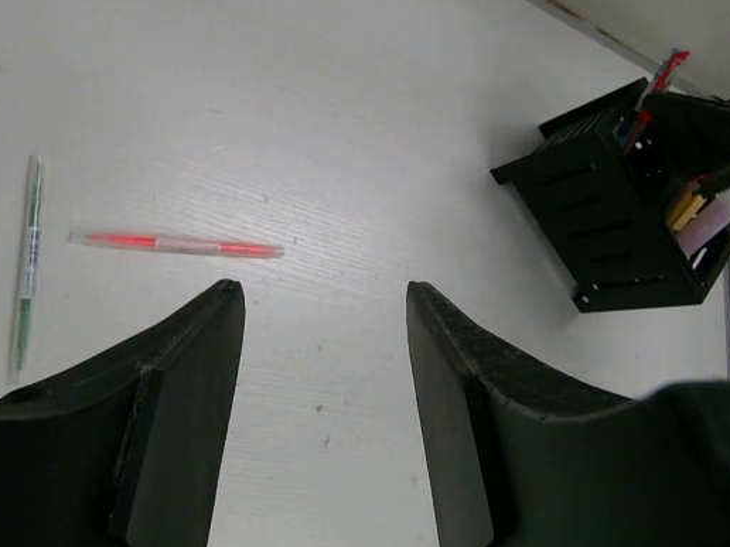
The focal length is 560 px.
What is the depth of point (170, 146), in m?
0.421
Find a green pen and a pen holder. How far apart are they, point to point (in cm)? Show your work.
Green pen: pixel (34, 195), depth ≈ 37.2 cm
Pen holder: pixel (597, 198), depth ≈ 49.6 cm
Gap across the image ≈ 43.7 cm
Depth gap = 49.6 − 37.2 = 12.4 cm
Distance = √(gap across the image² + depth gap²) = √(43.7² + 12.4²) = 45.4 cm
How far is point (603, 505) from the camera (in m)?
0.044
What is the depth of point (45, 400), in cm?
7.1
